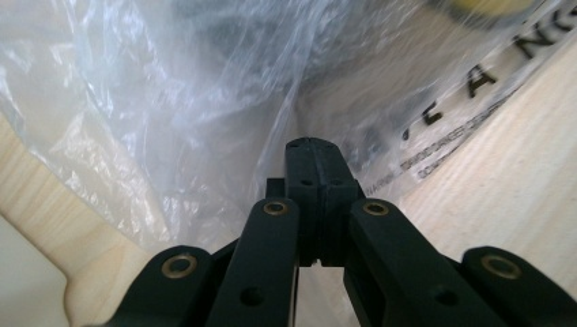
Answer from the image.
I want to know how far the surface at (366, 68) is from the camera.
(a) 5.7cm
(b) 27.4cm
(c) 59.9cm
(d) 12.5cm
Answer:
d
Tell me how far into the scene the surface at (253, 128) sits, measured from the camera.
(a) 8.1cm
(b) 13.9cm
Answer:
b
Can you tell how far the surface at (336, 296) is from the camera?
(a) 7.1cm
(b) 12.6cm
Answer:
b
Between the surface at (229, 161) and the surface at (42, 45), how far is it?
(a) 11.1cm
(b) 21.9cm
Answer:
a
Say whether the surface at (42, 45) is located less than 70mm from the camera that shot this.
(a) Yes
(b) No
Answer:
b
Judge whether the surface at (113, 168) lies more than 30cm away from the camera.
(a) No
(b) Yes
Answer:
a
